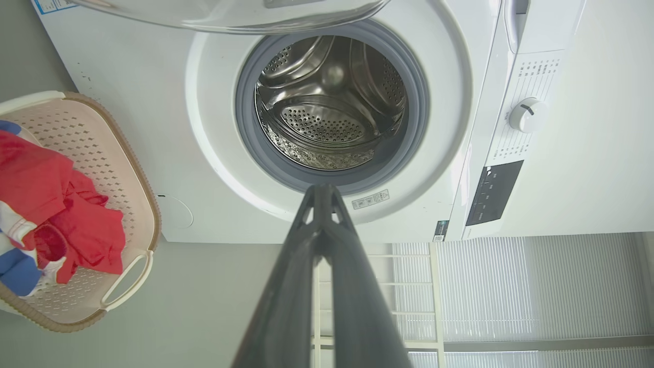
Please tell me the depth of the spot at pixel <84, 113> as seen from the camera. (Unit: inches) No need to be exact. Answer in JSON. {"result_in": 14}
Tell me if the spot at pixel <187, 49> is beyond 8 inches from the camera. Answer in JSON. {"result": true}
Is it the spot at pixel <412, 225> or the spot at pixel <250, 48> that's farther from the camera? Answer in JSON. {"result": "spot at pixel <412, 225>"}
Which one's nearer, the spot at pixel <278, 228> or the spot at pixel <68, 304>? Answer in JSON. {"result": "spot at pixel <68, 304>"}
how far is it the spot at pixel <84, 113> to the spot at pixel <68, 304>
(Unit: inches) No need to be exact. Answer in JSON. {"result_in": 11}
Could you tell me how far apart the spot at pixel <557, 183> and the spot at pixel <250, 48> really are (inches)? No need to be exact. Answer in JSON. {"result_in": 27}
What is the distance between the camera and the spot at pixel <557, 183> (inches)? No need to be exact. Answer in JSON. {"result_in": 21}
